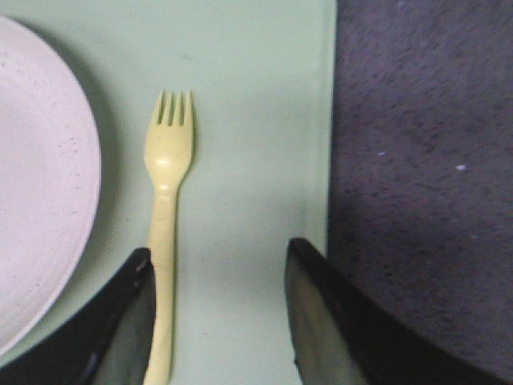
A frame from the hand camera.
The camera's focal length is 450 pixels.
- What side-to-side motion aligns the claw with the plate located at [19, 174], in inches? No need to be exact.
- 4 in to the left
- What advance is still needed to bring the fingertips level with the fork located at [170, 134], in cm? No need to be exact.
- about 14 cm
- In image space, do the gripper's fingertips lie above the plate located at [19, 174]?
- no
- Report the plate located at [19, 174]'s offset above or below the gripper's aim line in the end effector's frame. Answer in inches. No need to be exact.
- 1 in down
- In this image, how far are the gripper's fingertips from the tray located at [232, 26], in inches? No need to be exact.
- about 7 in
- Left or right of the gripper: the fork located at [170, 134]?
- left
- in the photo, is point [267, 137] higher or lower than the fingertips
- higher
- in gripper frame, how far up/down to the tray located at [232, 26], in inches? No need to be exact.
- 2 in up
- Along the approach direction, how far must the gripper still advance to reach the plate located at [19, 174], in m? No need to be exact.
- about 0.13 m
